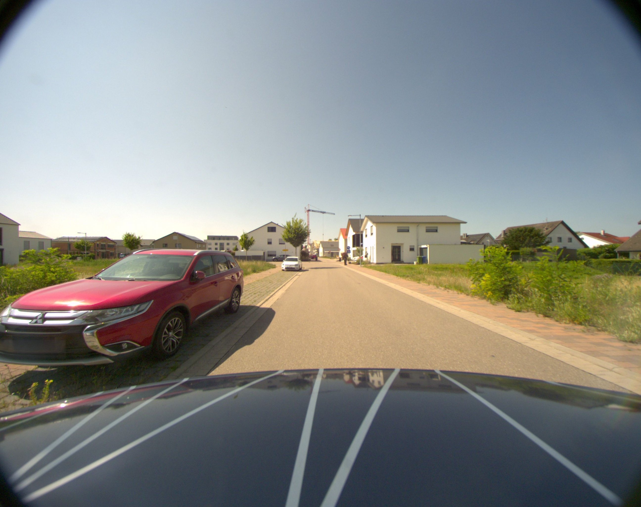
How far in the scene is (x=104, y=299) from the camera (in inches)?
122

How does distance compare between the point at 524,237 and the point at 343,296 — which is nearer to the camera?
the point at 343,296

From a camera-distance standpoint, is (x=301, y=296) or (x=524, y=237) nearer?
(x=301, y=296)

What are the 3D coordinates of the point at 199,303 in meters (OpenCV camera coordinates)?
(-2.23, 0.88, 4.12)

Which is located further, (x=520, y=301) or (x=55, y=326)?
(x=520, y=301)

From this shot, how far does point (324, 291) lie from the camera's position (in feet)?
34.7

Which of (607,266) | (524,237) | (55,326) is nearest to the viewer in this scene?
(55,326)

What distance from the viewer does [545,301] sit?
5.54 metres

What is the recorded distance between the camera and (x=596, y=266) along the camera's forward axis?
27138 millimetres

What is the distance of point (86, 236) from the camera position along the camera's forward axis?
46258mm

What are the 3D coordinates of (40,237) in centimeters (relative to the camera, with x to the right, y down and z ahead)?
(-7035, -461, 5637)

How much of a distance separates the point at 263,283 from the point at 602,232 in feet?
371

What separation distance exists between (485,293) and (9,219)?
5538 cm

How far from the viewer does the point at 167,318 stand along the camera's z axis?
10.8ft

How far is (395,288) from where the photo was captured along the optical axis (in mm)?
10570

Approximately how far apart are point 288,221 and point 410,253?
17123 mm

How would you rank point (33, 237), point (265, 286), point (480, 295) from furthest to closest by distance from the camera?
point (33, 237) > point (265, 286) > point (480, 295)

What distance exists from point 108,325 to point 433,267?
27.7 m

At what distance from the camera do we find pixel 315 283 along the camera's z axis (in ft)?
44.7

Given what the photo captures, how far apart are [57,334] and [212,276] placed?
8.39ft

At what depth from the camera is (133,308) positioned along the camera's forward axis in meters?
2.93

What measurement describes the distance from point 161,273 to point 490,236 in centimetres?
9384

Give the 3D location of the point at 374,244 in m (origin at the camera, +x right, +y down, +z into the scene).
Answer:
(7.46, -1.63, 32.13)
